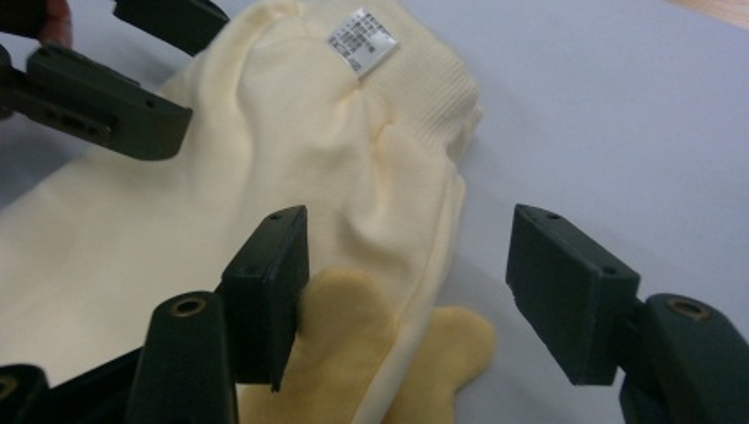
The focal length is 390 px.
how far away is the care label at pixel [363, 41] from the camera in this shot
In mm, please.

120 millimeters

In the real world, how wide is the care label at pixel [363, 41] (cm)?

1.6 centimeters

